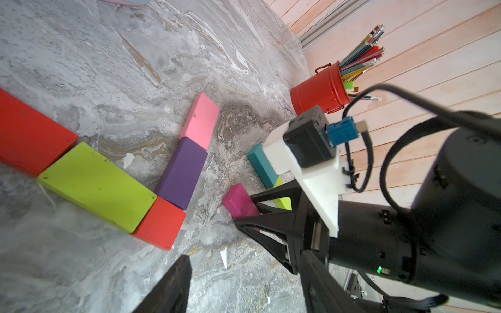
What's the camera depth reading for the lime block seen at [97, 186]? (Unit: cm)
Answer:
That's 11.5 centimetres.
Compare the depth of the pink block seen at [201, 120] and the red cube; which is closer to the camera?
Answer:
The red cube, I think.
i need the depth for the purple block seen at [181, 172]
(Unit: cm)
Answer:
The purple block seen at [181, 172] sits about 16.0 centimetres away.
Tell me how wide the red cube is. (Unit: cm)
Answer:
2.9 centimetres wide.
